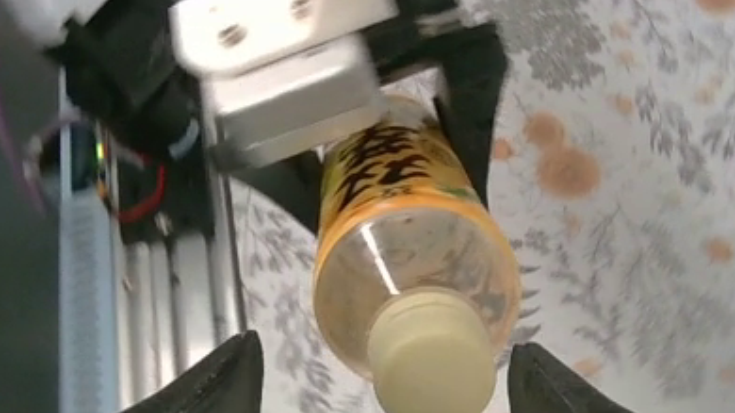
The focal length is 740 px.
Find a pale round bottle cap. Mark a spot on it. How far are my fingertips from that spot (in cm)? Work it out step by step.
Where the fingertips would meet: pixel (385, 356), depth ≈ 14.9 cm
Pale round bottle cap: pixel (430, 340), depth ≈ 17.3 cm
Ahead = object depth - fingertip depth = 17.3 - 14.9 = 2.4 cm
Right of the fingertips ≈ 1.0 cm
Down from the fingertips ≈ -0.1 cm
Distance = √(ahead² + right² + down²) = √(2.4² + 1.0² + (-0.1)²) = 2.6 cm
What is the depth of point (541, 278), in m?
0.523
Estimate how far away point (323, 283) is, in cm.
21.0
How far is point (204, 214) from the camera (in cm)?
56.5
